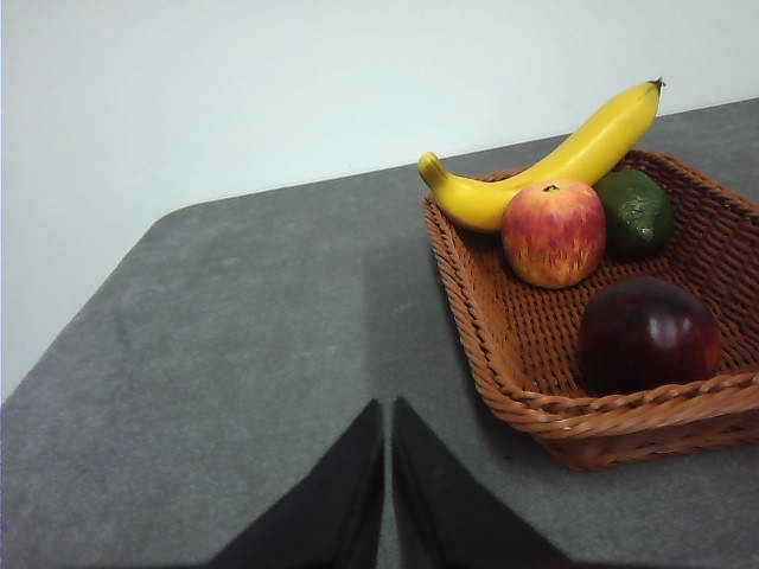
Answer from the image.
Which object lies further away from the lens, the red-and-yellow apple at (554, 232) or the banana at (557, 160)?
The banana is the farther one.
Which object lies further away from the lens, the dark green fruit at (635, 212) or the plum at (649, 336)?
The dark green fruit is the farther one.
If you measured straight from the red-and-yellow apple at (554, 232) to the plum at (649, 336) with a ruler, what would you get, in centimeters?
Roughly 11.6 centimeters.
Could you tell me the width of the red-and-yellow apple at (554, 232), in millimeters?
Close to 68 millimeters.
